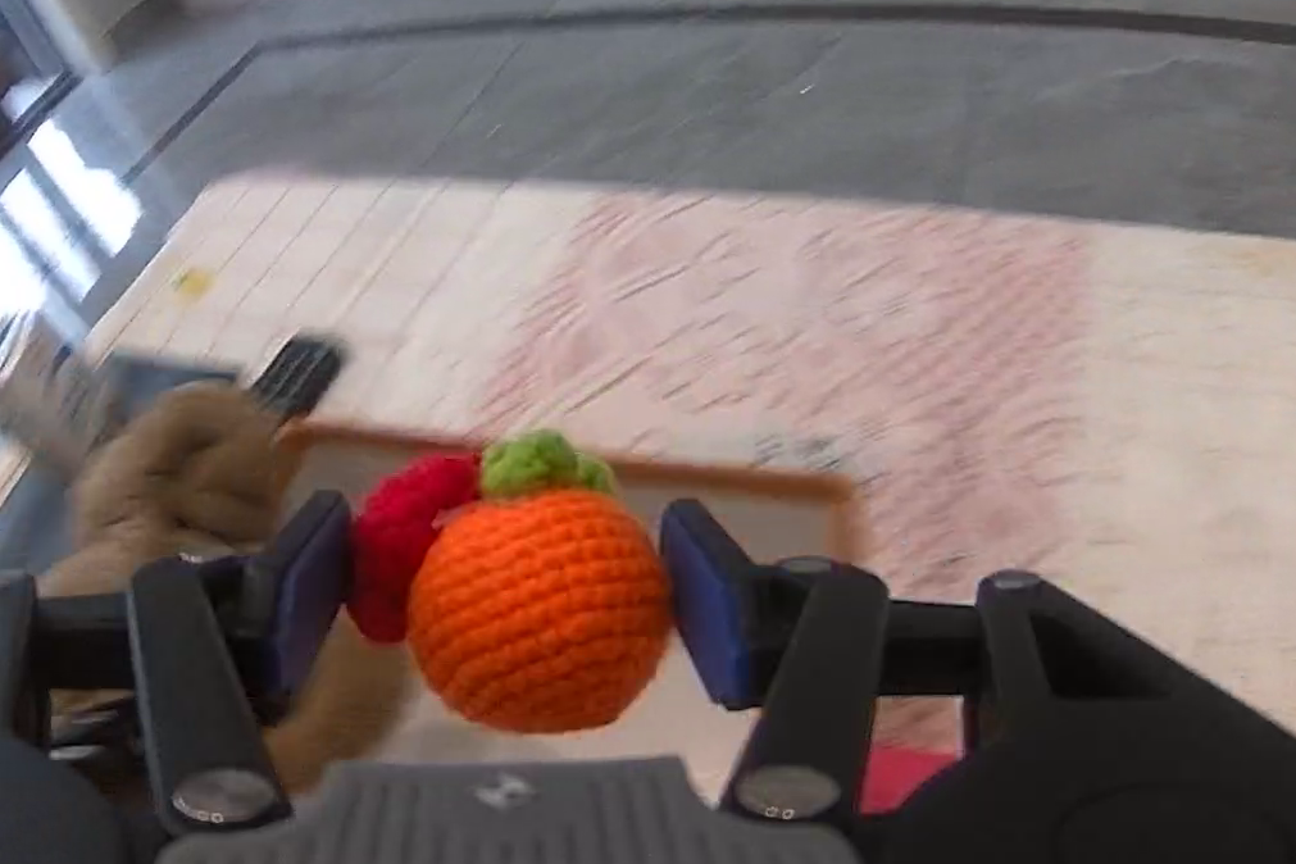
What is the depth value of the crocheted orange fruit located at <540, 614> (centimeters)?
The depth is 11.1 cm.
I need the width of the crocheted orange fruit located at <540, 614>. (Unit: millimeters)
About 34 mm, judging by the image.
